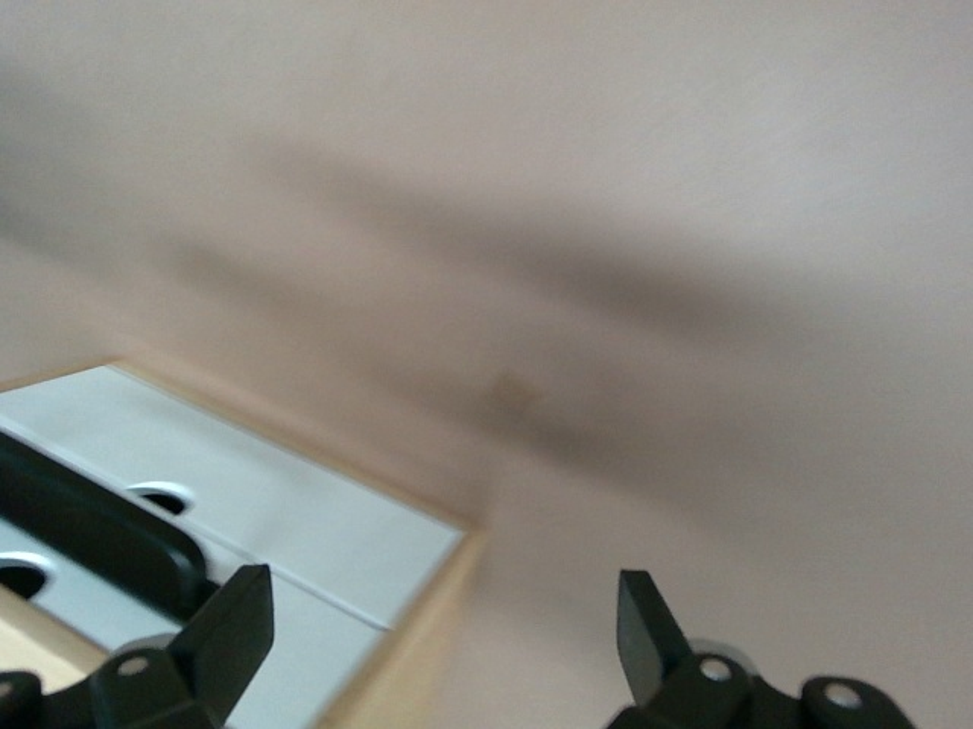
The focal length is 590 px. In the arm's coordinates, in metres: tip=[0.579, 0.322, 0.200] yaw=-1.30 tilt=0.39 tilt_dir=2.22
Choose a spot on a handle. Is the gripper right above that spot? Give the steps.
Handle: pixel (93, 523)
Where the gripper would land: (590, 385)
Gap right in the image ≈ -0.218 m
Gap up in the image ≈ -0.048 m
Image right, in the arm's axes = (cos(yaw), sin(yaw)) = (cos(-1.30), sin(-1.30)) = (0.267, -0.964)
Image up, in the arm's axes = (-sin(yaw), cos(yaw)) = (0.964, 0.267)
Move = gap right × image right + gap up × image up = -0.218 × (0.267, -0.964) + (-0.048) × (0.964, 0.267) = (-0.104, 0.197) m
Goal = tip + move = (0.579, 0.322) + (-0.104, 0.197) = (0.475, 0.519) m
Length of the move = √((-0.104)² + 0.197²) = 0.223 m
Lined up (within 0.02 m)? 0.223 ≥ 0.02, so no
